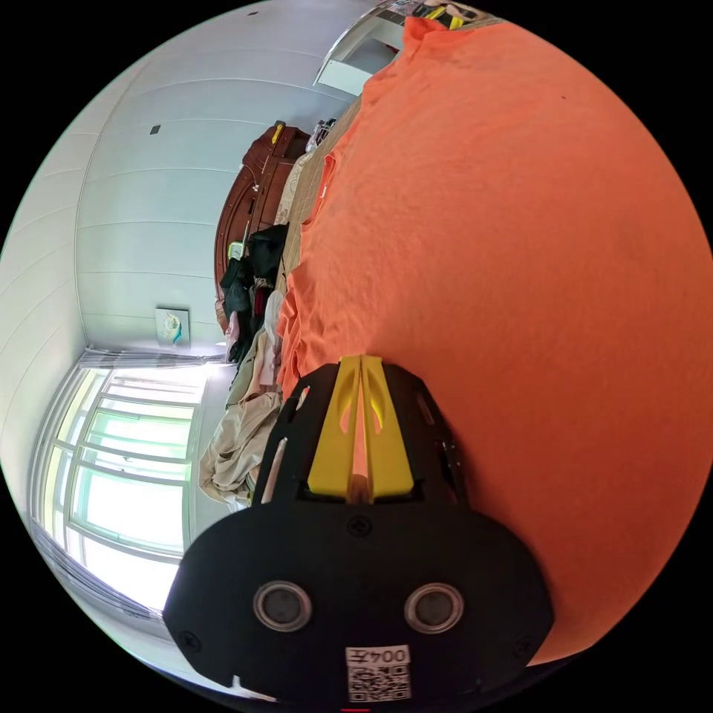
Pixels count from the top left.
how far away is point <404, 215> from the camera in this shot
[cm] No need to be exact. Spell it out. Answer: Nineteen centimetres.
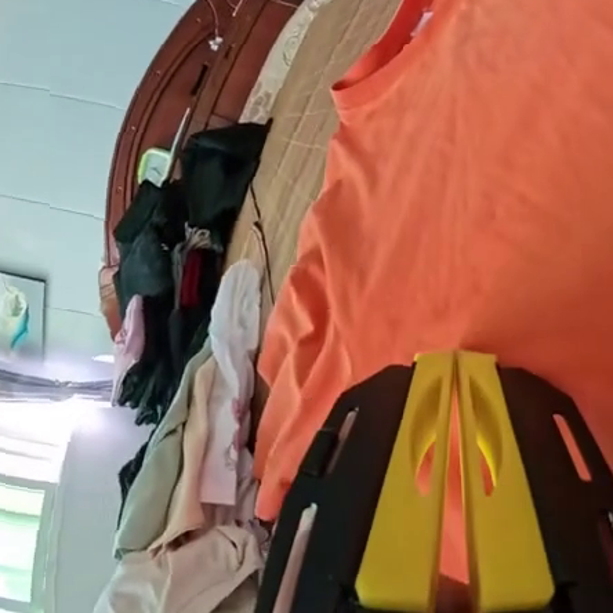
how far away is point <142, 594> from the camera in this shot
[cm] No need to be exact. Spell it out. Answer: Forty-two centimetres.
